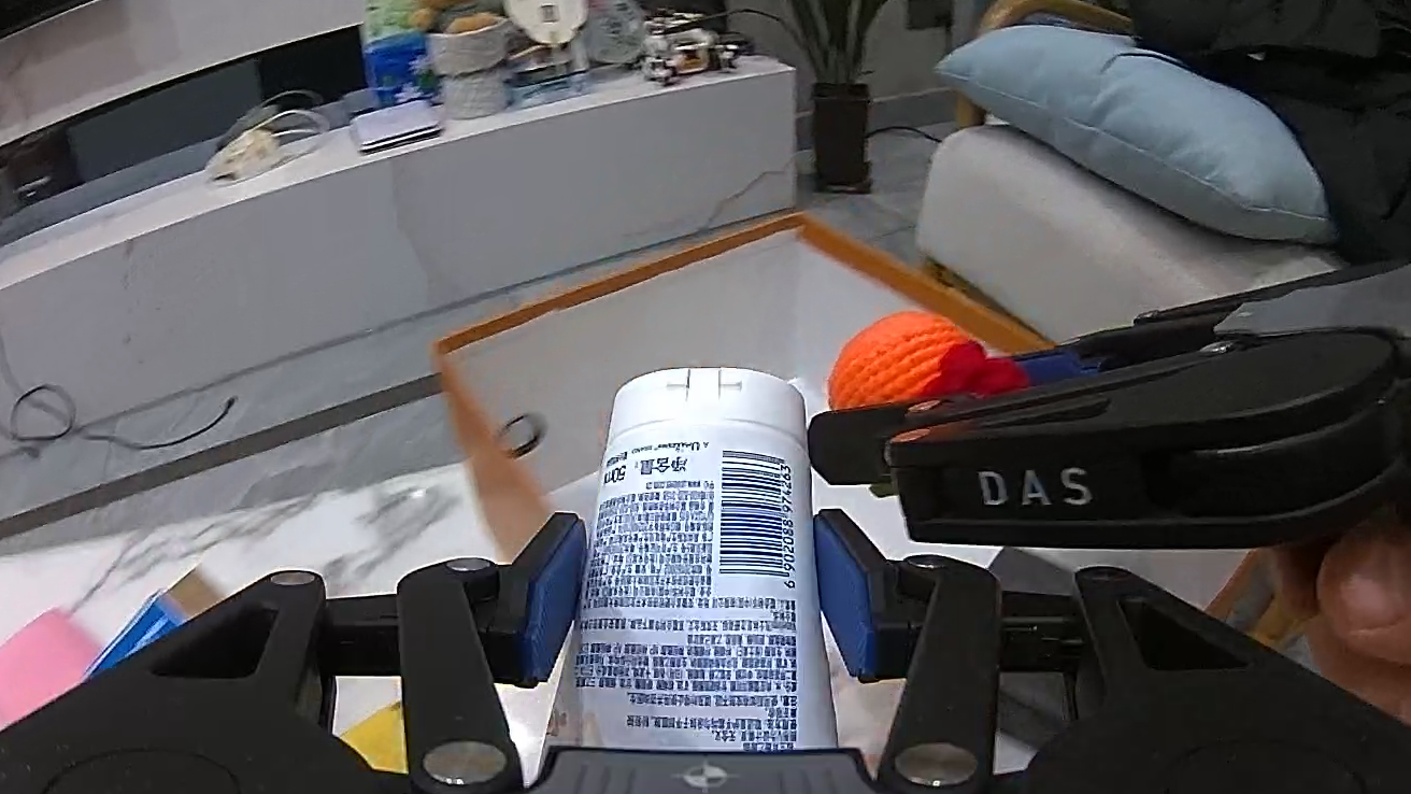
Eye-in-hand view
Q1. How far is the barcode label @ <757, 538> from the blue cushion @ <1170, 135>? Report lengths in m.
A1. The Euclidean distance from the barcode label @ <757, 538> to the blue cushion @ <1170, 135> measures 0.626 metres.

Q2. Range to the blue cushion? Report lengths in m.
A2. The distance from the camera to the blue cushion is 0.585 metres.

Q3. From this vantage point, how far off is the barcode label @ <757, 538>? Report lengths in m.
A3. The distance between the lens and the barcode label @ <757, 538> is 0.134 metres.

